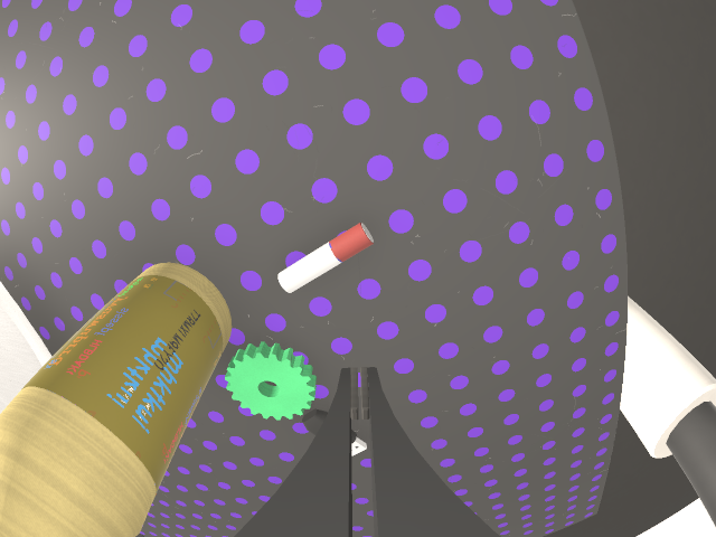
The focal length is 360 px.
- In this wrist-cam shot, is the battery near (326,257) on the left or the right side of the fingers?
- The lateral correction needed for the battery near (326,257) is to the left.
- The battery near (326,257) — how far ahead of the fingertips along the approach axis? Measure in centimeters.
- Depth-wise, along the approach, the battery near (326,257) lies in front of the fingers by 6.7cm.
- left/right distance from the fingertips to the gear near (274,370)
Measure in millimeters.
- The side offset from the fingertips to the gear near (274,370) works out to 42mm left.
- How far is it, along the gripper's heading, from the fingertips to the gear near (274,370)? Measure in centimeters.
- Along the tool axis, the gear near (274,370) sits beyond the tool tip by 6.8cm.
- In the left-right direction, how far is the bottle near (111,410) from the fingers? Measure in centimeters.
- The left/right gap between the gripper fingers and the bottle near (111,410) measures 7.4cm left.
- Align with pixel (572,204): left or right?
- Relative to the end effector, pixel (572,204) falls on the right.
